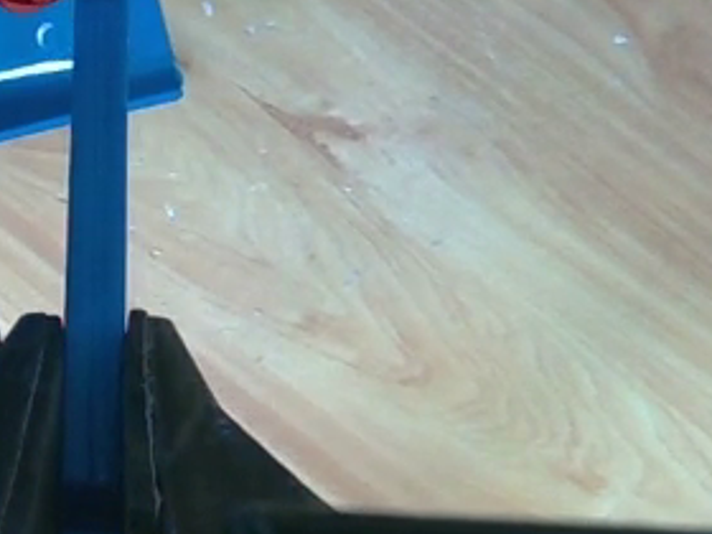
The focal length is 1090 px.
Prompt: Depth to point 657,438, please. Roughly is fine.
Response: 28 cm or so.

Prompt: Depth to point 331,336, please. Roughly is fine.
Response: 28 cm or so.

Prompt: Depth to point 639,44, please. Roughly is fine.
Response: 23 cm or so.

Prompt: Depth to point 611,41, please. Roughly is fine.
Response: 23 cm or so.

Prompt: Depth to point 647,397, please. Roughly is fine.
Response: 27 cm or so.

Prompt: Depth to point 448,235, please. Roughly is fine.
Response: 26 cm or so.

